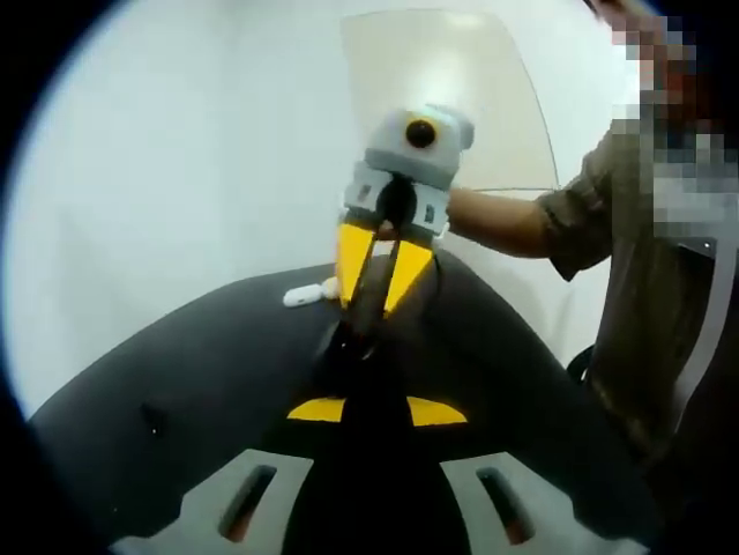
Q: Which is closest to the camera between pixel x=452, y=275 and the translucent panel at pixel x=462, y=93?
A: The closer one is pixel x=452, y=275.
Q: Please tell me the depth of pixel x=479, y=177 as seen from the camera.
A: 0.604 metres, roughly.
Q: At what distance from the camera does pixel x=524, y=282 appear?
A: About 0.656 metres.
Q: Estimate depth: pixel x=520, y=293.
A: About 0.666 metres from the camera.
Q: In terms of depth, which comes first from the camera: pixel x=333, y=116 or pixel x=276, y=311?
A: That would be pixel x=276, y=311.
